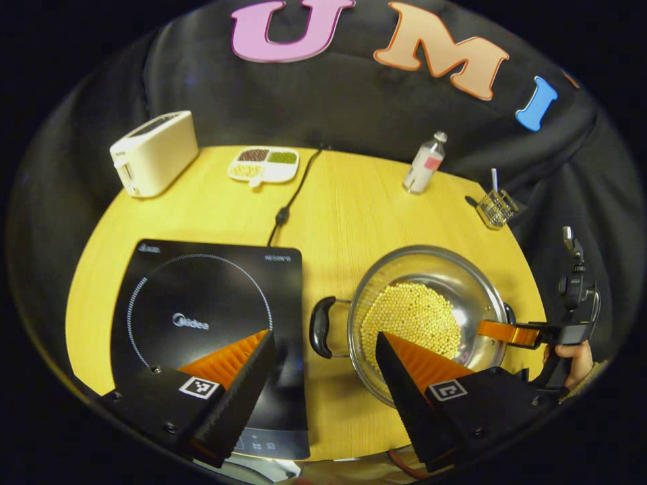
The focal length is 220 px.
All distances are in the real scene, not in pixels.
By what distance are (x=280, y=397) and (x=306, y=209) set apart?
1.151ft

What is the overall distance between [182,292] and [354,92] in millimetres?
582

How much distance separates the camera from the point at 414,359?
10.2 cm

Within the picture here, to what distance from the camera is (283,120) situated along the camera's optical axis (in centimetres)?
49.0

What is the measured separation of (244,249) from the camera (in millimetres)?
271

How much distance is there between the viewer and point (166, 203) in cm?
36.9

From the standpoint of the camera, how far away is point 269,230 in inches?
14.27

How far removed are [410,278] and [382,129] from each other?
459 millimetres

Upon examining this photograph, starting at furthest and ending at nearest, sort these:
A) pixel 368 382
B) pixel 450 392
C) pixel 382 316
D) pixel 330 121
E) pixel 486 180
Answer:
pixel 486 180 → pixel 330 121 → pixel 382 316 → pixel 368 382 → pixel 450 392

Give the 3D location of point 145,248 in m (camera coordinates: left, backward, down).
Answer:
(0.261, -0.236, 0.009)

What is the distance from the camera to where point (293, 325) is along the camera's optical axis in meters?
0.22

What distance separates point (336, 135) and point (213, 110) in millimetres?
364

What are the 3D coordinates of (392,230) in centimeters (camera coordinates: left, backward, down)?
(-13.4, -40.3, -2.6)

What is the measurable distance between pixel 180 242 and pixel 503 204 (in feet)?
2.27

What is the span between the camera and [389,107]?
433 mm

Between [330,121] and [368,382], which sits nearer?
[368,382]

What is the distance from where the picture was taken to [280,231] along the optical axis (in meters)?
0.36

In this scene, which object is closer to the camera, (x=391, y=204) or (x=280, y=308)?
(x=280, y=308)

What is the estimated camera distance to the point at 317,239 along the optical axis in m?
0.36

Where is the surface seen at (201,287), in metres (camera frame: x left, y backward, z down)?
(0.148, -0.225, 0.062)

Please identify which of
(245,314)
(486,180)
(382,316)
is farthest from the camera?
(486,180)

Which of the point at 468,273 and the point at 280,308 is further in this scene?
the point at 468,273

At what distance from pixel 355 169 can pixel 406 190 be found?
145mm
